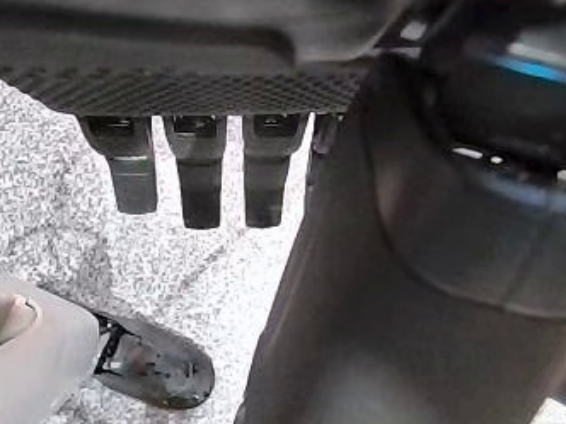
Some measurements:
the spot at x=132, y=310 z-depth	49.6 cm
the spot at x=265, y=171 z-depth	17.3 cm
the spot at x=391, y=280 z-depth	5.6 cm
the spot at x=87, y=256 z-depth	49.5 cm
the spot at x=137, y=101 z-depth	9.9 cm
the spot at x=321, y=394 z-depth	6.4 cm
